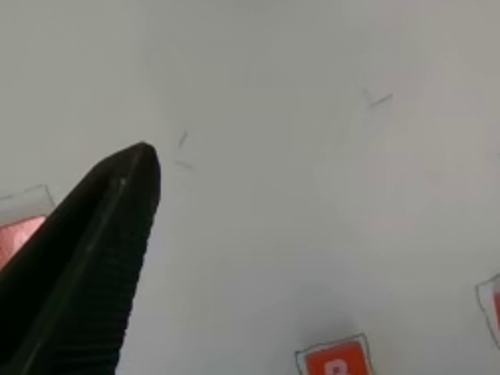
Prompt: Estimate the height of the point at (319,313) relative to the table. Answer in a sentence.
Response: It's 0.0 centimeters up.

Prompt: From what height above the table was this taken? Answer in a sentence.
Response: The camera is at 35.1 centimeters.

